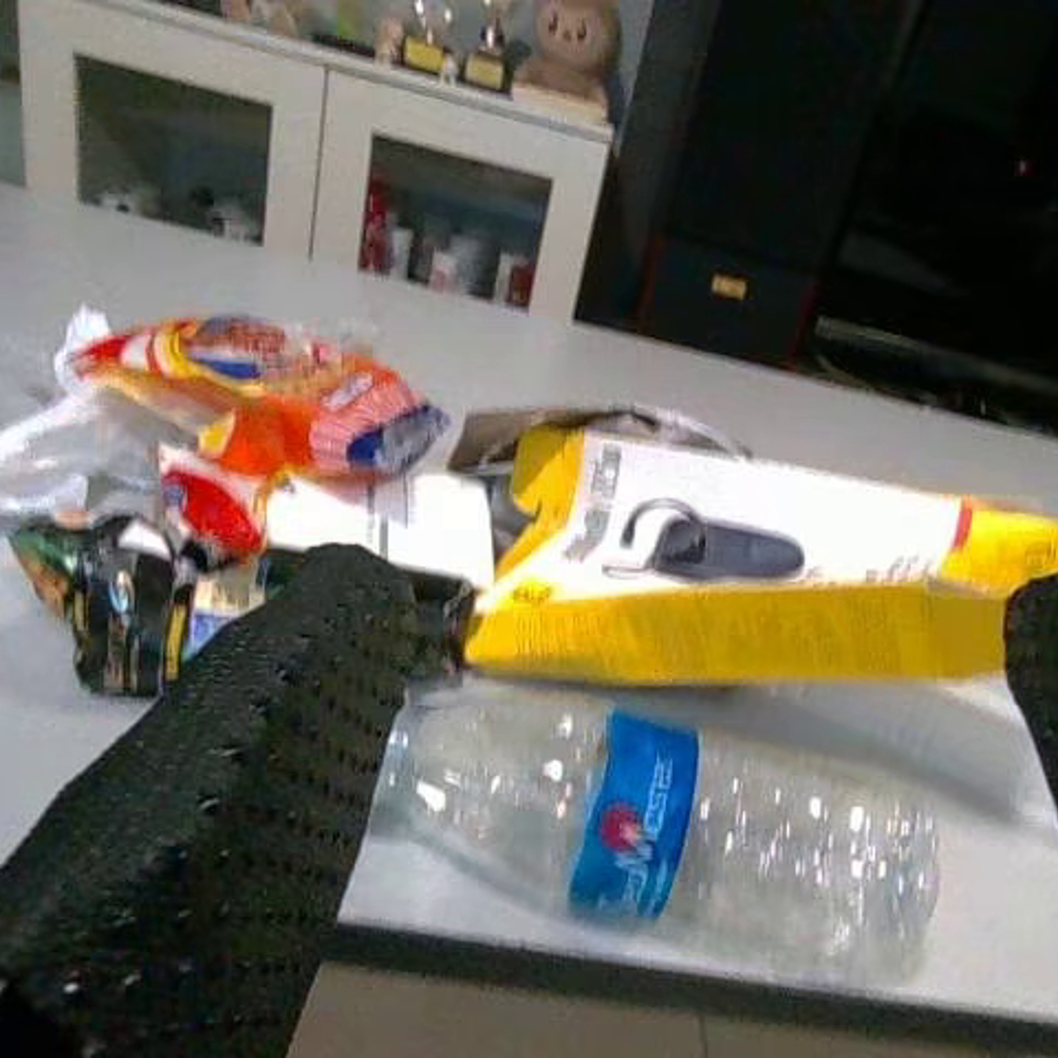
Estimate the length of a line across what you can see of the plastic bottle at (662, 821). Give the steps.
True size ≈ 4.5 cm
Endpoints: (638, 917), (686, 731)
Size in the image = √((686 - 638)² + (917 - 731)²) = 192 px
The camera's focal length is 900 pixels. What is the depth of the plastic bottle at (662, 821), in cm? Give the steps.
Distance = focal length · true size / size in the image = 900 · 4.5 / 192 = 21.1 cm
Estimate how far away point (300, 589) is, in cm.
8.3
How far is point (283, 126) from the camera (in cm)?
106.5
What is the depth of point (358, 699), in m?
0.082
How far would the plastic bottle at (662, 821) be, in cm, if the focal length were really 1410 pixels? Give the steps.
Distance = focal length · true size / size in the image = 1410 · 4.5 / 192 = 33.0 cm
